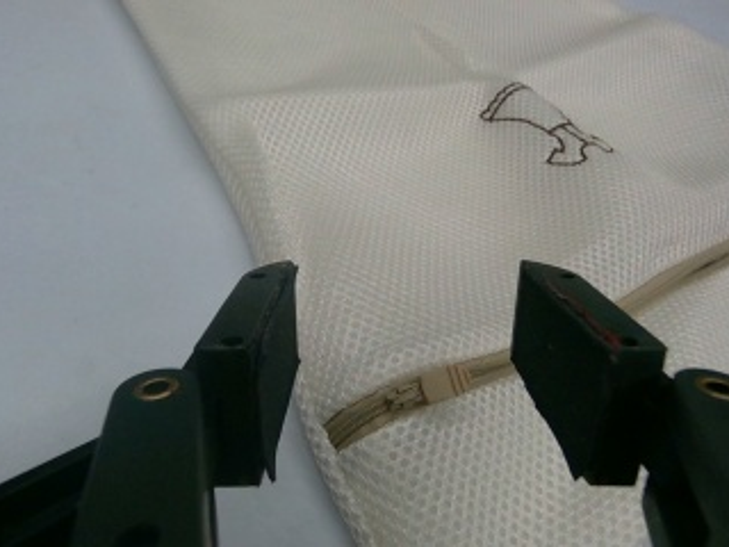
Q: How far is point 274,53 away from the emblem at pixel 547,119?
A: 16.9 cm
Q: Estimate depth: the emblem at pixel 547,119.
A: 28.6 cm
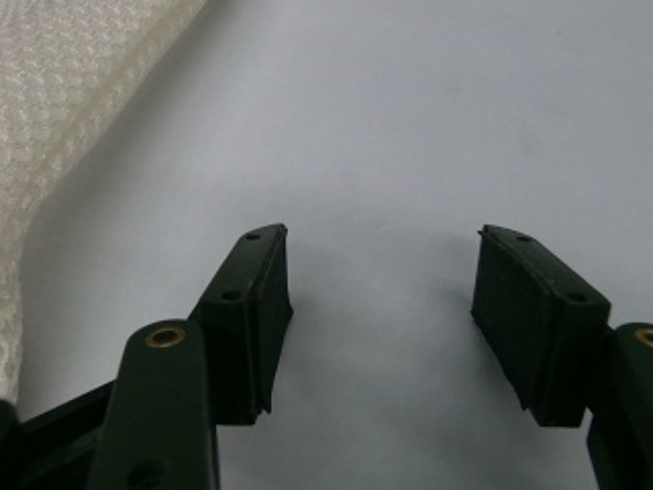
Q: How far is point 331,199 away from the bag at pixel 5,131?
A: 8.0 cm
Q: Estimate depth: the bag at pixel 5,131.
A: 10.6 cm
